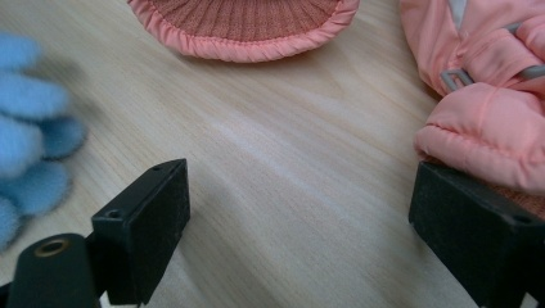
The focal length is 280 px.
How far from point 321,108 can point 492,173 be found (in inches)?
2.66

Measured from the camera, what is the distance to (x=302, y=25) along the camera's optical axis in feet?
0.40

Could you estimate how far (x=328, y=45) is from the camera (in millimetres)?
145

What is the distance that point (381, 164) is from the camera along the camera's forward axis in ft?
0.37

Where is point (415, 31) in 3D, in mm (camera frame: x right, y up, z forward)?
(65, 56, 124)

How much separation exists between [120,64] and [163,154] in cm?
6.1

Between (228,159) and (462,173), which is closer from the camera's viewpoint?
(462,173)

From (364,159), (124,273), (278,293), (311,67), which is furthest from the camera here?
(311,67)

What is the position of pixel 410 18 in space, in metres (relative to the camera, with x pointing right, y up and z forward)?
(0.064, 0.063, 0.127)

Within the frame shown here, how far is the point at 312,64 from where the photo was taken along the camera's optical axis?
139mm

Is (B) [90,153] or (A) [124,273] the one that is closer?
(A) [124,273]

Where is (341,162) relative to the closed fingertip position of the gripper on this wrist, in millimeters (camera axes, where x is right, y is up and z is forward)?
(19, 5, 1)

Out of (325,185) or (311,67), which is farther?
(311,67)

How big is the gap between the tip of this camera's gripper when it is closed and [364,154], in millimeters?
30

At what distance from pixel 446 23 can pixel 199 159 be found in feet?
0.36

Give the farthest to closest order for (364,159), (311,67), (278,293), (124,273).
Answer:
(311,67)
(364,159)
(278,293)
(124,273)

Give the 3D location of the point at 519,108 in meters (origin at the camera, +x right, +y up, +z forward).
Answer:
(0.070, 0.013, 0.078)

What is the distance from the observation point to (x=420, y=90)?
0.427 feet

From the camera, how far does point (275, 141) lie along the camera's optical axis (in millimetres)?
118

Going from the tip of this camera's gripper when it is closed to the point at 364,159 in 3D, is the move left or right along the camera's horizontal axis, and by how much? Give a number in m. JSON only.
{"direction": "right", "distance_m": 0.029}

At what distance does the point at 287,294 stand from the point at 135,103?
0.342 feet

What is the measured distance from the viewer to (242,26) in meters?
0.12

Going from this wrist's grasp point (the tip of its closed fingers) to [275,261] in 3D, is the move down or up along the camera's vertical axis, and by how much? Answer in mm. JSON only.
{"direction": "down", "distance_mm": 28}

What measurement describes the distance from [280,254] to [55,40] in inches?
6.42

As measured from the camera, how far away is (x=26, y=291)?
0.05 metres

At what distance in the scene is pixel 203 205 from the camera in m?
0.10

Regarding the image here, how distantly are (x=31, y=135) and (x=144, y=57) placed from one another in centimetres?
6.7
